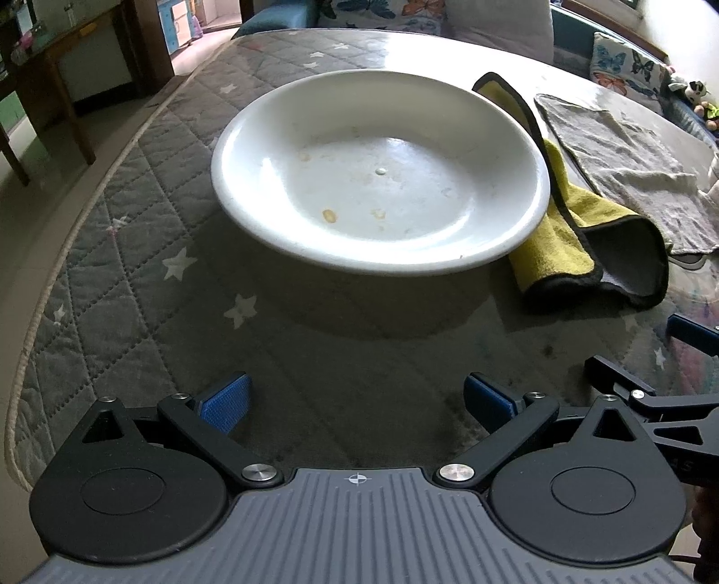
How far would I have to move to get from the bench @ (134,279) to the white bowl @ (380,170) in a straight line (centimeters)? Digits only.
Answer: 19.1
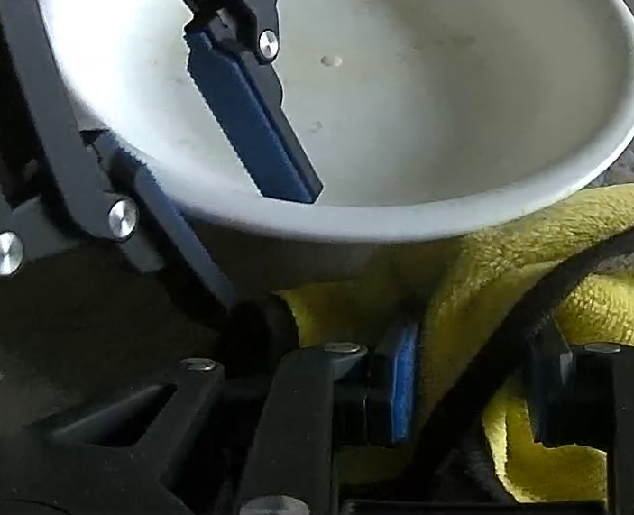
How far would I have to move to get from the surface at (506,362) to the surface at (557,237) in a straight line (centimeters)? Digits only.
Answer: 3.7
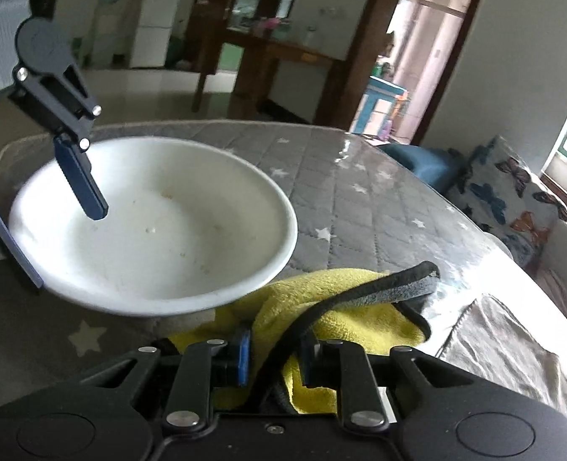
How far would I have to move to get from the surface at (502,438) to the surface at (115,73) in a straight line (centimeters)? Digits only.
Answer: 423.6
